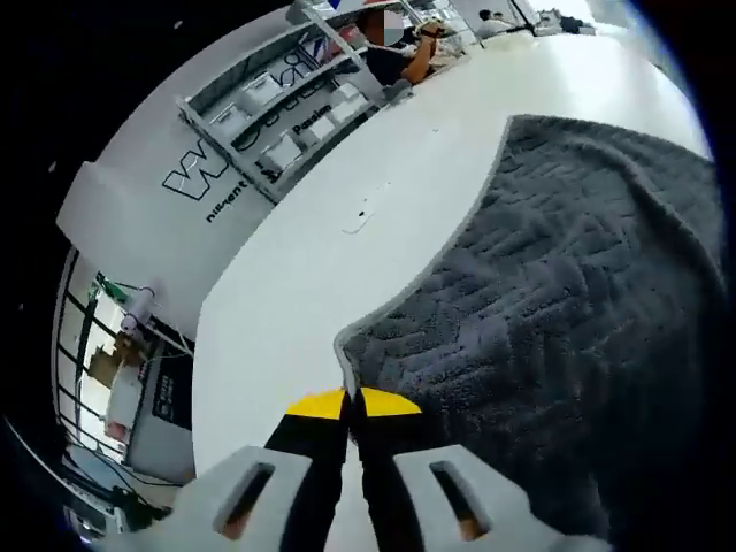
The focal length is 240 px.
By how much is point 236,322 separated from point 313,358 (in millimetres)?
283

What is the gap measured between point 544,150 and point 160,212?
112.64 inches

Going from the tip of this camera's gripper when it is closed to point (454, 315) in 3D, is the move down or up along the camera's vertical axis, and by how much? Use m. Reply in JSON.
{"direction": "up", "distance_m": 0.030}

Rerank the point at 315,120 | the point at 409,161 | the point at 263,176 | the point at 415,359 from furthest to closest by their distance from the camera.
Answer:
the point at 315,120
the point at 263,176
the point at 409,161
the point at 415,359

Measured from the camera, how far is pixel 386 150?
46.6cm

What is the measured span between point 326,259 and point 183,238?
2.501m

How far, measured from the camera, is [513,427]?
0.071 m

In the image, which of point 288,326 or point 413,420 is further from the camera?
point 288,326

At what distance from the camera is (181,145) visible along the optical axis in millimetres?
1783

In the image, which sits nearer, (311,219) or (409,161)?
(409,161)

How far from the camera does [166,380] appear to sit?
4.440 ft

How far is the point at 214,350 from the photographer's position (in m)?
0.441

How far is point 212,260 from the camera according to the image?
2.239 meters

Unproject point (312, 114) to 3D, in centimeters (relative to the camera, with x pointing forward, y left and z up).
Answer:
(248.0, 62.4, 206.5)

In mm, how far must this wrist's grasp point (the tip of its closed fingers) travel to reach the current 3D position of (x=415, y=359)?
33

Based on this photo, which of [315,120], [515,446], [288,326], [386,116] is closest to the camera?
[515,446]

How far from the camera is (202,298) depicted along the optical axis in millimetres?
2193

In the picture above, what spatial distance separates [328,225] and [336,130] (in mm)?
2142

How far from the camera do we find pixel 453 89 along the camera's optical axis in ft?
1.725

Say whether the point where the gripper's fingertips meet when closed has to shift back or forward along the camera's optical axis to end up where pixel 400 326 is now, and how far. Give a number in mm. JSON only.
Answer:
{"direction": "forward", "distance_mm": 22}

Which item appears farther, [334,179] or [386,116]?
[386,116]

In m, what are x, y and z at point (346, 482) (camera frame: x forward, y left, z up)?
(0.129, 0.011, -0.145)

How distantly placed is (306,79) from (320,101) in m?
0.929

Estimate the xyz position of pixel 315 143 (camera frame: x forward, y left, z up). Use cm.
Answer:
(203.4, 44.5, 130.6)

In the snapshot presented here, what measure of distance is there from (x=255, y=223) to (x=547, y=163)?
2755 millimetres

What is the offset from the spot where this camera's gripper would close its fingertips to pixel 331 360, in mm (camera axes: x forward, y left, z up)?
(89, 25, -23)

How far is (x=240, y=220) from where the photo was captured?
238.9 centimetres
